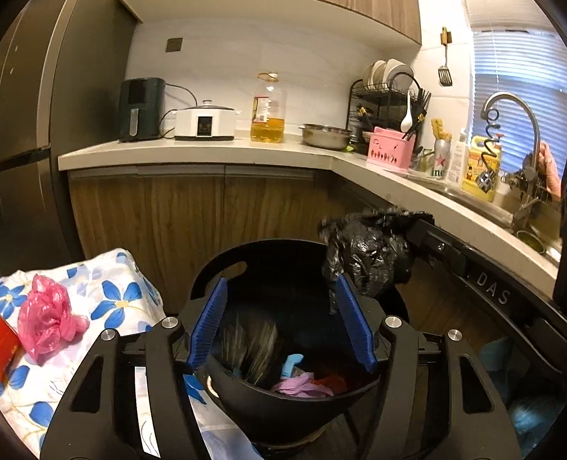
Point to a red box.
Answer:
[1, 343]

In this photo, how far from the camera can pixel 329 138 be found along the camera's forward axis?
99.3 cm

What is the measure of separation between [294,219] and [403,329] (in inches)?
28.11

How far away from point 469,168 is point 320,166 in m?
0.595

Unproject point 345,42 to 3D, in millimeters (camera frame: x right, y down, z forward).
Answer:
(378, -1126, 963)

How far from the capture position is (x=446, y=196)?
663 millimetres

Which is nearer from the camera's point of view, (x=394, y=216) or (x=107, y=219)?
(x=394, y=216)

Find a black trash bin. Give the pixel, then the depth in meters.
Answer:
(270, 398), 0.116 meters

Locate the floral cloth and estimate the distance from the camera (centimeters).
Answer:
[115,284], 27.1 centimeters

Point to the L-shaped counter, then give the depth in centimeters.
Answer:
(211, 151), 60.8 centimeters

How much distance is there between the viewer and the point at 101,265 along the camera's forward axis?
11.83 inches

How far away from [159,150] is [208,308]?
0.639 metres

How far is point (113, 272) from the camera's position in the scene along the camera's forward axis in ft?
0.958

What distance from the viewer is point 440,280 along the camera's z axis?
0.317 m

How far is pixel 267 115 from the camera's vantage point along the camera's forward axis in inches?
35.30

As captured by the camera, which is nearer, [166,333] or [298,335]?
[166,333]

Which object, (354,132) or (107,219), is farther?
(354,132)

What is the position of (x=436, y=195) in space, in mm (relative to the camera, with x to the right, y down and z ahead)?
(294, -64, 357)

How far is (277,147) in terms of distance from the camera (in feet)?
2.438

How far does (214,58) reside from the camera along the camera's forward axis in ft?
2.916

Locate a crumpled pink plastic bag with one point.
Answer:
(49, 317)

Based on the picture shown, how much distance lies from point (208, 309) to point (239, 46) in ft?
4.278
